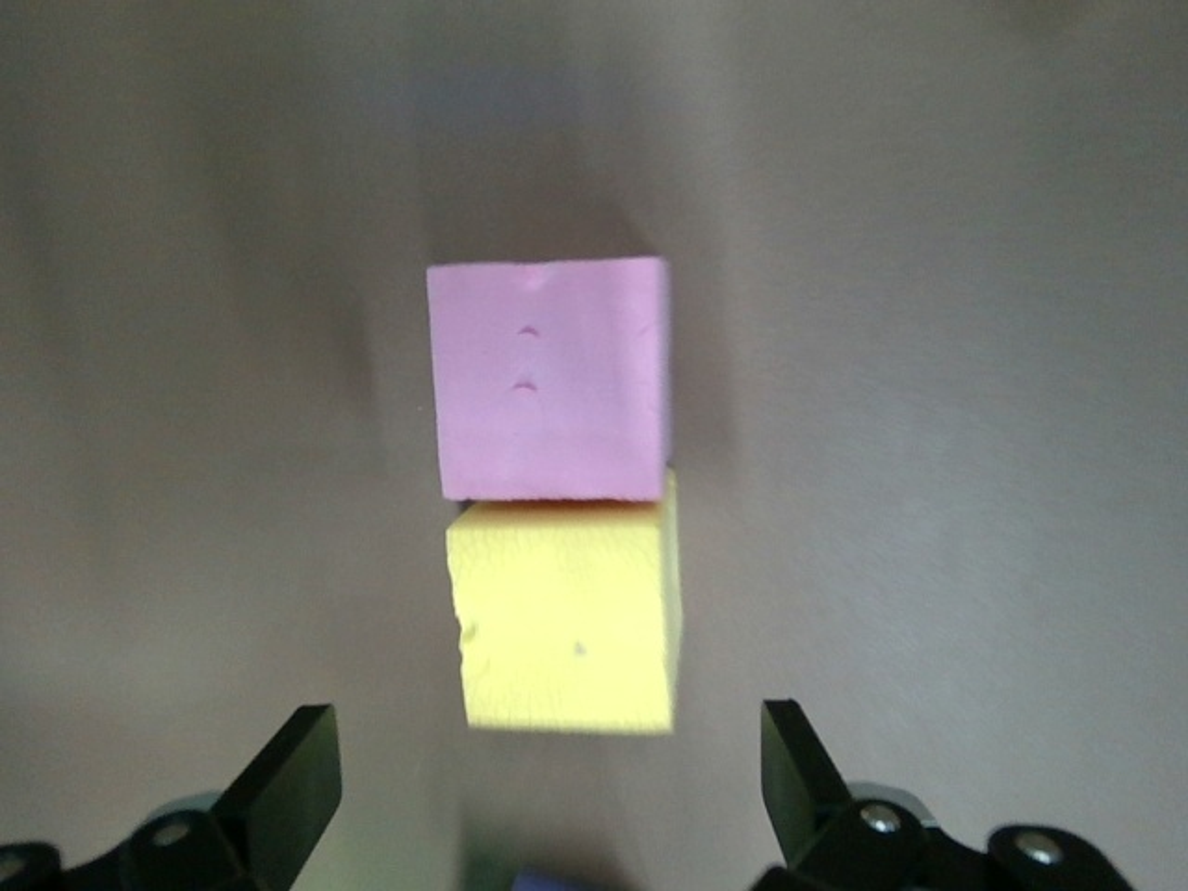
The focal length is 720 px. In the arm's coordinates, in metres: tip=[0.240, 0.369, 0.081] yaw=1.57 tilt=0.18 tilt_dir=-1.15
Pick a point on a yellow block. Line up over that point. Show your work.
Yellow block: pixel (567, 585)
Where the gripper would land: (574, 651)
Gap right in the image ≈ -0.002 m
Gap up in the image ≈ 0.018 m
Image right, in the arm's axes = (cos(yaw), sin(yaw)) = (cos(1.57), sin(1.57)) = (0.001, 1.000)
Image up, in the arm's axes = (-sin(yaw), cos(yaw)) = (-1.000, 0.001)
Move = gap right * image right + gap up * image up = -0.002 * (0.001, 1.000) + 0.018 * (-1.000, 0.001) = (-0.018, -0.002) m
New position = tip + move = (0.240, 0.369) + (-0.018, -0.002) = (0.222, 0.367) m
Distance to move = sqrt((-0.018)^2 + (-0.002)^2) = 0.018 m
Lined up to begin with (within 0.02 m)? 0.018 < 0.02, so yes
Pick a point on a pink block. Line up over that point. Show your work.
Pink block: pixel (550, 351)
Where the gripper would land: (574, 651)
Gap right in the image ≈ -0.004 m
Gap up in the image ≈ 0.079 m
Image right, in the arm's axes = (cos(yaw), sin(yaw)) = (cos(1.57), sin(1.57)) = (0.001, 1.000)
Image up, in the arm's axes = (-sin(yaw), cos(yaw)) = (-1.000, 0.001)
Move = gap right * image right + gap up * image up = -0.004 * (0.001, 1.000) + 0.079 * (-1.000, 0.001) = (-0.079, -0.004) m
New position = tip + move = (0.240, 0.369) + (-0.079, -0.004) = (0.161, 0.365) m
Distance to move = sqrt((-0.079)^2 + (-0.004)^2) = 0.079 m
Lined up to begin with (within 0.02 m)? 0.079 >= 0.02, so no
